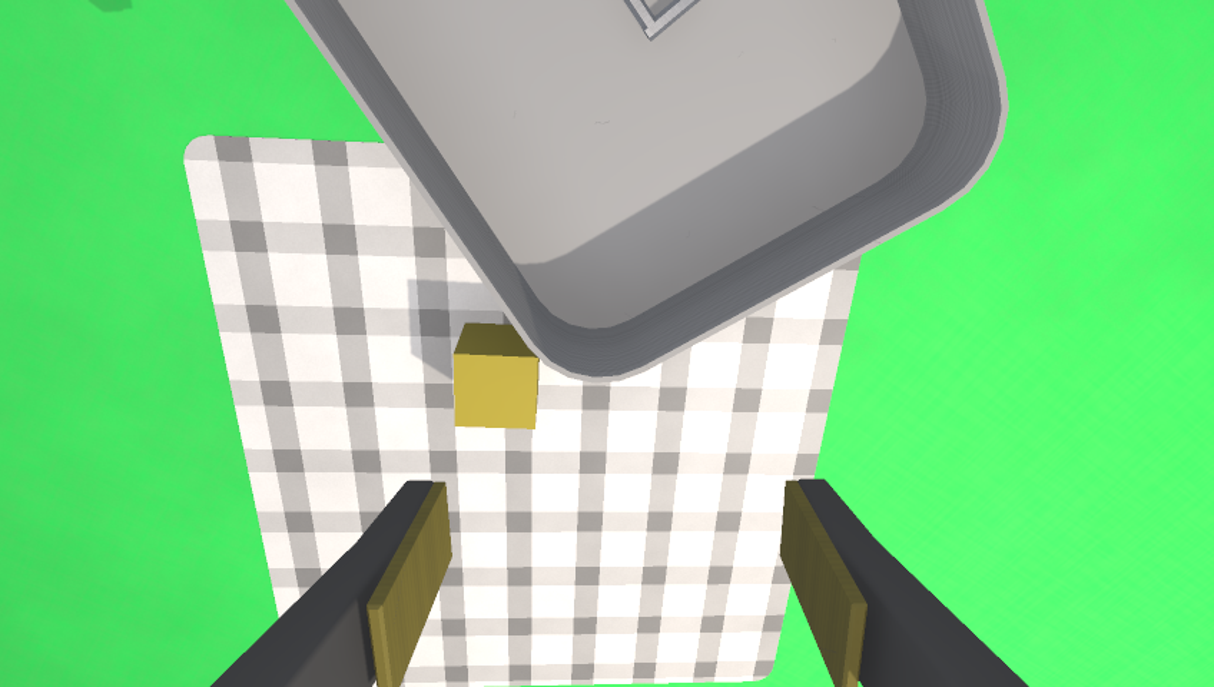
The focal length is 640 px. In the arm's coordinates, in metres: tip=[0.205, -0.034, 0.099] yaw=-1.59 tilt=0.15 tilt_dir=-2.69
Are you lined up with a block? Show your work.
Block: pixel (494, 378)
Going straight down, the gripper lands at: (590, 294)
Offset right in the picture ≈ -0.036 m
Offset up in the picture ≈ -0.022 m
Picture right, in the arm's axes = (cos(yaw), sin(yaw)) = (cos(-1.59), sin(-1.59)) = (-0.019, -1.000)
Picture up, in the arm's axes = (-sin(yaw), cos(yaw)) = (1.000, -0.019)
Move = offset right * picture right + offset up * picture up = -0.036 * (-0.019, -1.000) + (-0.022) * (1.000, -0.019) = (-0.021, 0.036) m
Target = tip + move = (0.205, -0.034) + (-0.021, 0.036) = (0.184, 0.002) m
Length of the move = sqrt((-0.021)^2 + 0.036^2) = 0.042 m
Lined up (within 0.02 m)? 0.042 >= 0.02, so no
